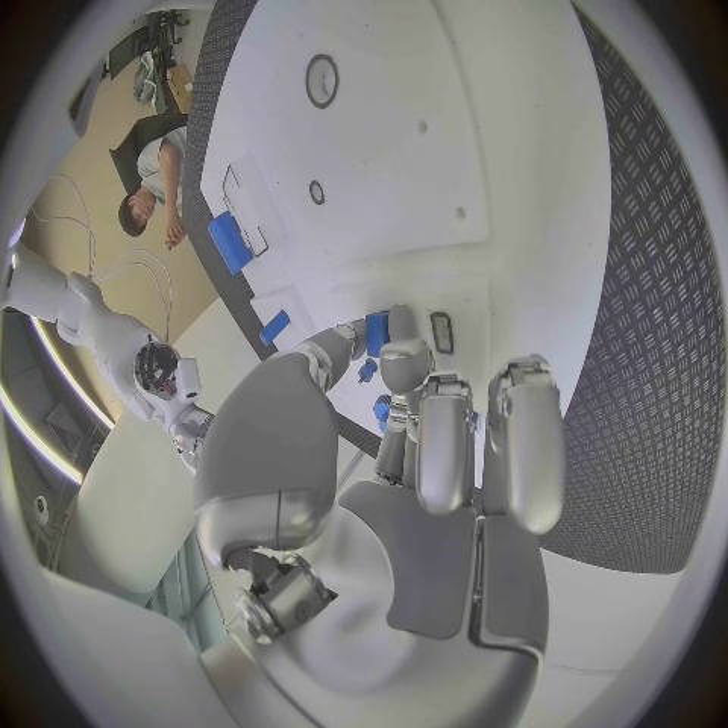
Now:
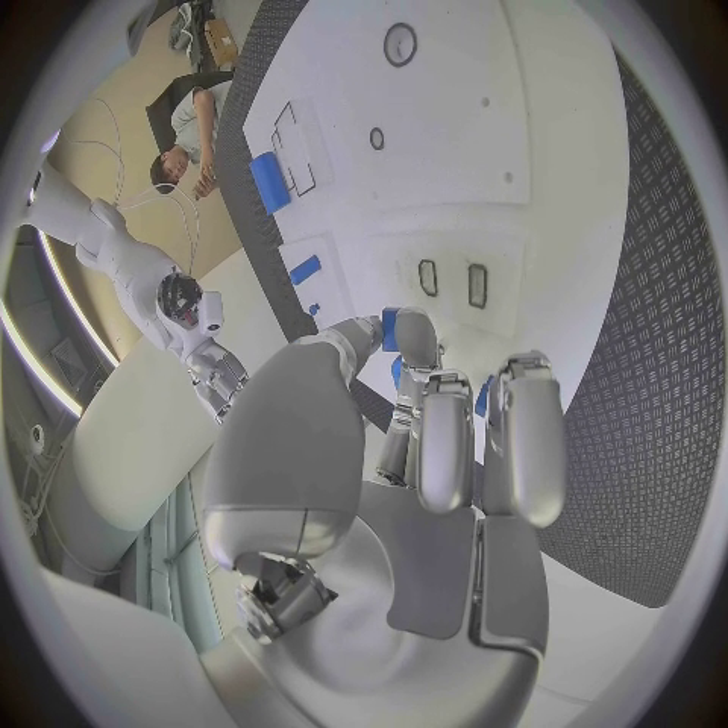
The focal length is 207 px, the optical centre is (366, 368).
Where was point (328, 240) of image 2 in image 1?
[293, 294]
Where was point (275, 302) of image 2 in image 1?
[257, 348]
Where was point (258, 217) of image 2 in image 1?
[226, 274]
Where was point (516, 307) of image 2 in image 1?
[487, 348]
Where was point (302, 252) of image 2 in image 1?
[272, 307]
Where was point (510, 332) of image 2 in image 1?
[483, 373]
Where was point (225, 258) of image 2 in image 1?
[202, 311]
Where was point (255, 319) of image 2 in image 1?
[242, 362]
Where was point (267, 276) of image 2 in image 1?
[246, 325]
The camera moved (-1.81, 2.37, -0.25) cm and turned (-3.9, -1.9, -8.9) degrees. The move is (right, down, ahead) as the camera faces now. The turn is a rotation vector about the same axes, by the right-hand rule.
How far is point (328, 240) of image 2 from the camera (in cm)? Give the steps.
Same point in image 1: (293, 294)
Lens distortion: too large to triangulate
Depth ≈ 20.1 cm
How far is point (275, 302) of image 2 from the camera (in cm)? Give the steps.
Same point in image 1: (257, 348)
Lens distortion: too large to triangulate
Depth ≈ 56.0 cm
